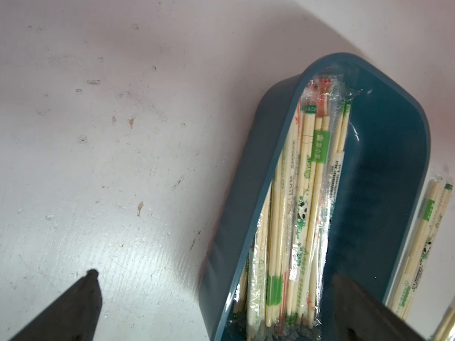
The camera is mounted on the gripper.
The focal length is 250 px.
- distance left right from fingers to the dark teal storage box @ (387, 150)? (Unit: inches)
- 7.0 inches to the right
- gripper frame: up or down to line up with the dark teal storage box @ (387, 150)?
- Down
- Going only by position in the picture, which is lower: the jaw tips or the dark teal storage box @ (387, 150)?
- The jaw tips
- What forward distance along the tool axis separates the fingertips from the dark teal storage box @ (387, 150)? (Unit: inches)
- Approximately 6.4 inches
